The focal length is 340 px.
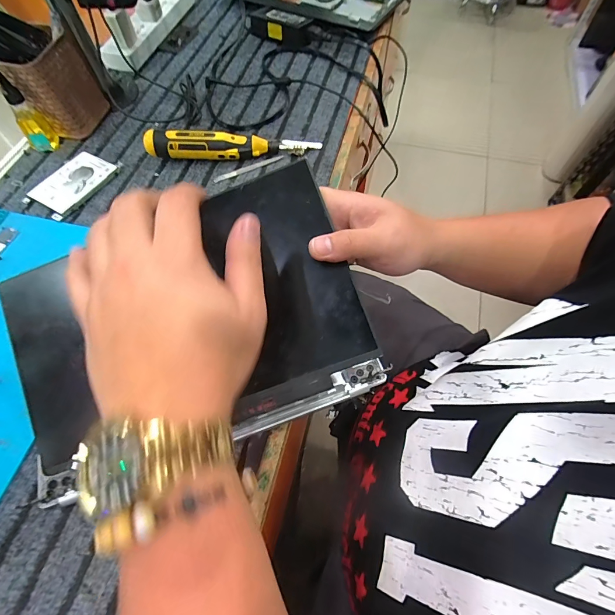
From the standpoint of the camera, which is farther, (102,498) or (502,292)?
(502,292)

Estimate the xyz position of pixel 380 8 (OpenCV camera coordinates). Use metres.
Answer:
(0.134, -0.547, 0.627)

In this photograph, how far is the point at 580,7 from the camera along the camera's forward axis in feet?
5.60

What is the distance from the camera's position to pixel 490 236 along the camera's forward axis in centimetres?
32.2

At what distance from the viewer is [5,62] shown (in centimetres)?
40.9

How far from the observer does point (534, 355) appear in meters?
0.26

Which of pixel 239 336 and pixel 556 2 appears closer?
pixel 239 336

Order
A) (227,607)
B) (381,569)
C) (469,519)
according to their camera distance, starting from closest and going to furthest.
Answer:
1. (227,607)
2. (469,519)
3. (381,569)

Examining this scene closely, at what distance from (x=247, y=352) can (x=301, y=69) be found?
57.1 centimetres

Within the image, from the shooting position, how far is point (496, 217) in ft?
1.12

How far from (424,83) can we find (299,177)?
196.7cm

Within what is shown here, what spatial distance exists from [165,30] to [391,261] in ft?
2.12

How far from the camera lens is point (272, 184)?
0.30 m

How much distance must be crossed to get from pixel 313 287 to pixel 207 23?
0.66 meters

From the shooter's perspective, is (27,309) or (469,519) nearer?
(469,519)

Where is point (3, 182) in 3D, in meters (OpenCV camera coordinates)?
(-0.418, -0.171, 0.471)

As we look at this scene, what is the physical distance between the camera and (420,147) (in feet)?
5.18

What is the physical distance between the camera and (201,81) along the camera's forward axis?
561 millimetres

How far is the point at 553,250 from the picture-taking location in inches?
13.03

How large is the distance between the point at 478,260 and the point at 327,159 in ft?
0.86

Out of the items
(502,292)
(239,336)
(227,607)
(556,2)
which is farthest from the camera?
(556,2)

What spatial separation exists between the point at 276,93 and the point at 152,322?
51.3 cm

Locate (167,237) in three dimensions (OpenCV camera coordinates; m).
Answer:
(-0.077, -0.039, 0.188)
